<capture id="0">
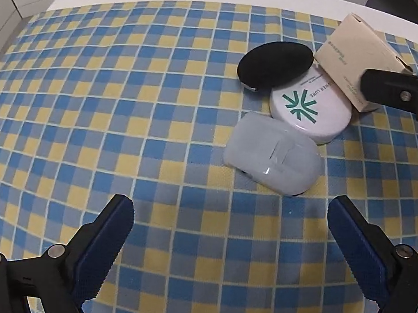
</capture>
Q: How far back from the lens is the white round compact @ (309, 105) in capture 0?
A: The image puts the white round compact @ (309, 105) in capture 0 at a depth of 5.9 inches.
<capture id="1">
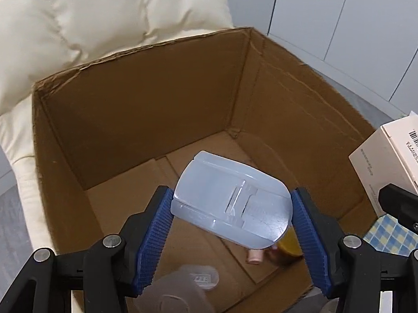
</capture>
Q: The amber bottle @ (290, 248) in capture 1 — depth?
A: The estimated depth of the amber bottle @ (290, 248) in capture 1 from the camera is 11.7 inches.
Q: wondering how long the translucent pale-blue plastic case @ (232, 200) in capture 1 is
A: In the real world, the longest dimension of the translucent pale-blue plastic case @ (232, 200) in capture 1 is about 2.3 inches.
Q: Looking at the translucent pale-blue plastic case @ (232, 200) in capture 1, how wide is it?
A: Side to side, the width of the translucent pale-blue plastic case @ (232, 200) in capture 1 is about 1.4 inches.
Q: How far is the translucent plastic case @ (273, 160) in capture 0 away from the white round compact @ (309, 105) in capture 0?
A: The direct distance between the translucent plastic case @ (273, 160) in capture 0 and the white round compact @ (309, 105) in capture 0 works out to 1.7 inches.
